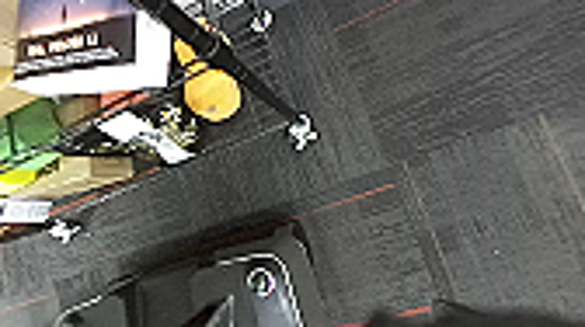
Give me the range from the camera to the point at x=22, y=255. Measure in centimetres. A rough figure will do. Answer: 115 centimetres
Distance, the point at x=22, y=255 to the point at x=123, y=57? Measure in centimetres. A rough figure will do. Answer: 123 centimetres
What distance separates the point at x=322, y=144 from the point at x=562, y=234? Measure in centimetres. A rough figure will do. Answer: 62 centimetres
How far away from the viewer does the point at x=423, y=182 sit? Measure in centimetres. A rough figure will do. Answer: 80 centimetres
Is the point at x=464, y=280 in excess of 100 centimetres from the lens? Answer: nope
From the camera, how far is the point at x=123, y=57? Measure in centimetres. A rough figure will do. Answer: 35 centimetres
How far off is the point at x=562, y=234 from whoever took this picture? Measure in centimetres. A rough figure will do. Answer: 72 centimetres
